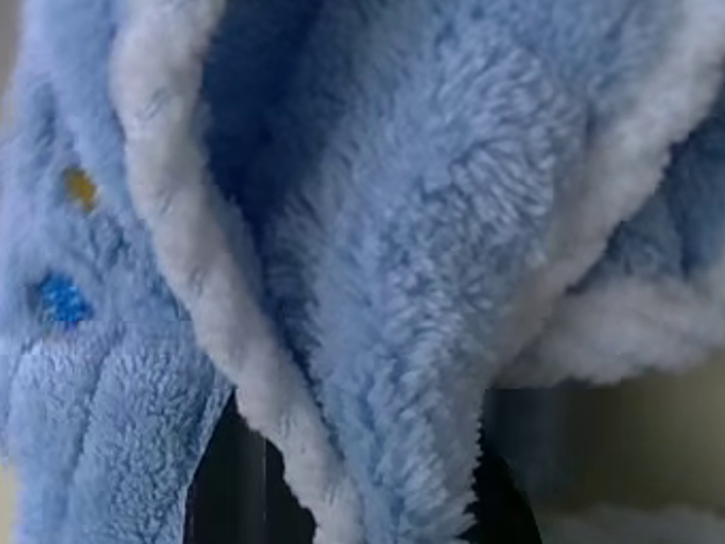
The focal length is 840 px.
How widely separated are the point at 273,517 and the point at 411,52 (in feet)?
0.172

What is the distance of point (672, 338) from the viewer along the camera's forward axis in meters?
0.106

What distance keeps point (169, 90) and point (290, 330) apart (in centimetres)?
3.0

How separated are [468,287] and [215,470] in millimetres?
36

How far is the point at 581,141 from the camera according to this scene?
0.090m

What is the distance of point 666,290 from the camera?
0.106m

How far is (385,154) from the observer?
0.300ft

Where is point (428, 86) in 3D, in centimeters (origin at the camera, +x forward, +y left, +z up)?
(9.1, -0.7, 2.0)

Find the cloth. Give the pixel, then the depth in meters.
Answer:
(451, 158), 0.088 meters

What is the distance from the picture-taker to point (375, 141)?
0.092 meters

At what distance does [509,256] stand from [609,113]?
0.018 metres

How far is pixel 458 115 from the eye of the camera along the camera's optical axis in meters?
0.088

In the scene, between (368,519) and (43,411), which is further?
(43,411)

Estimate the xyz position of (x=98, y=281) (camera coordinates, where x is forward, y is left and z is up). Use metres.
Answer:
(0.119, 0.038, -0.001)

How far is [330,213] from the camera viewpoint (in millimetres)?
94

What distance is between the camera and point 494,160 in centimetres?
8.7
